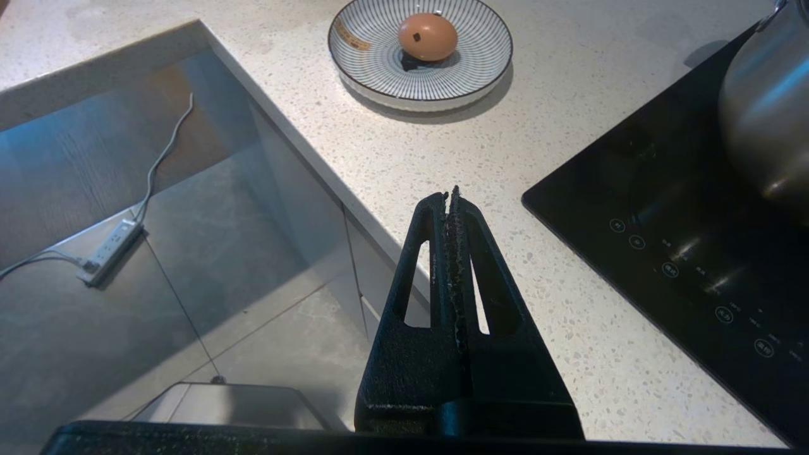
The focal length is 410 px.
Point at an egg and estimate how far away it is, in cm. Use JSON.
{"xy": [427, 36], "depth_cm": 37.8}
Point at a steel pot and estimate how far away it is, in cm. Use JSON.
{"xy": [772, 107], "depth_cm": 32.1}
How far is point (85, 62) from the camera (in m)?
0.409
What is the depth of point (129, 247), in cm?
120.7
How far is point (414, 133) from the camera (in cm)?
37.5
